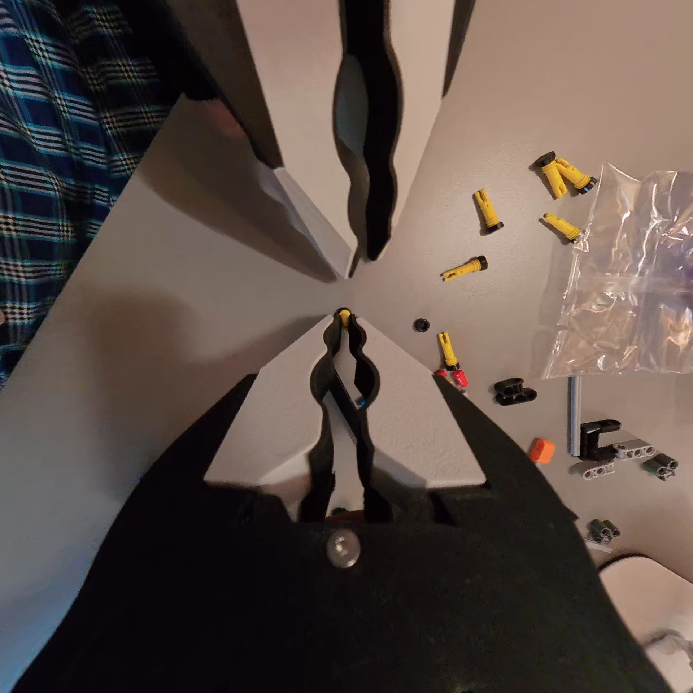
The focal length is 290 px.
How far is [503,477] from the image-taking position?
0.065 m

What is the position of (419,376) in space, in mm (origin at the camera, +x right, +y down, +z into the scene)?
(24, 10, 94)

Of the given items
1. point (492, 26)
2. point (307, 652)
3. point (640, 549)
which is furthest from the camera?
point (640, 549)

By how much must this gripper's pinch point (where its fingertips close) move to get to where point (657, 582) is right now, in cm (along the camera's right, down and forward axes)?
(23.6, 19.4, 6.9)

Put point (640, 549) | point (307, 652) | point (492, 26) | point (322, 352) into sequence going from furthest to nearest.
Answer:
1. point (640, 549)
2. point (492, 26)
3. point (322, 352)
4. point (307, 652)

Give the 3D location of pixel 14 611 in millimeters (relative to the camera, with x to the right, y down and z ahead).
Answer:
(-220, 175, 192)

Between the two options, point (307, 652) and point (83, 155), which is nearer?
point (307, 652)

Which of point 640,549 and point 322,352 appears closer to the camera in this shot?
point 322,352

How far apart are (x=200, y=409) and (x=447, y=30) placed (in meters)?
0.193

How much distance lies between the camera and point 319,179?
93mm

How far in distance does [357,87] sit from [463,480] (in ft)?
0.550

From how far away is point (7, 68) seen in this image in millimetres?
109

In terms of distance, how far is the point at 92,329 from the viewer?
15.4cm

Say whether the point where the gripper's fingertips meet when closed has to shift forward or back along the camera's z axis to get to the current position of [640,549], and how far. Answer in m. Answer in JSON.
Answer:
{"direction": "forward", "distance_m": 0.065}

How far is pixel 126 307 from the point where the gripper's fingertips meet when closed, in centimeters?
11.6

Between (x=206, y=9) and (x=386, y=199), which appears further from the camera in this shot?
(x=386, y=199)

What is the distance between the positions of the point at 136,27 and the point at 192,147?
40 millimetres

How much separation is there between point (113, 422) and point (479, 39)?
0.271m

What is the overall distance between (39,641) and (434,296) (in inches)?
13.77

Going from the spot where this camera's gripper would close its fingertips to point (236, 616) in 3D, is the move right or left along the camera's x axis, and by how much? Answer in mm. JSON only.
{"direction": "left", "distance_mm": 16}

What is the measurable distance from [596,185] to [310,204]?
156 mm

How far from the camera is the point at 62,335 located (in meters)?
0.154

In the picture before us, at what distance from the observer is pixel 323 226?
0.108 m

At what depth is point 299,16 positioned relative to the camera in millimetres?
66

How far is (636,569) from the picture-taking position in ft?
0.711

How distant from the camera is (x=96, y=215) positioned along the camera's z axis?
147 millimetres

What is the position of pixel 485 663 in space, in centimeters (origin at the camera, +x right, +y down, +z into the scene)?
(1.8, 4.2, 3.8)
